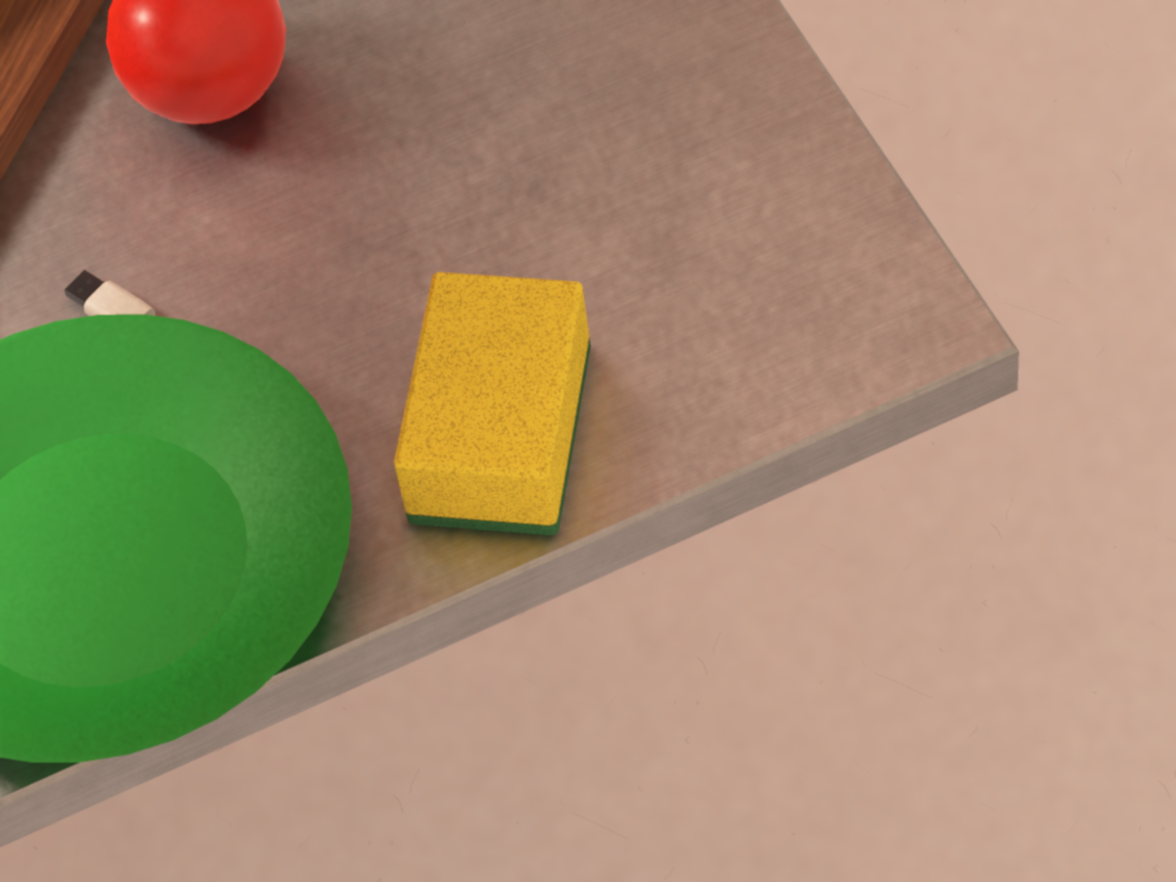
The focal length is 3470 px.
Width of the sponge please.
0.06 m.
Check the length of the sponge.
0.09 m.
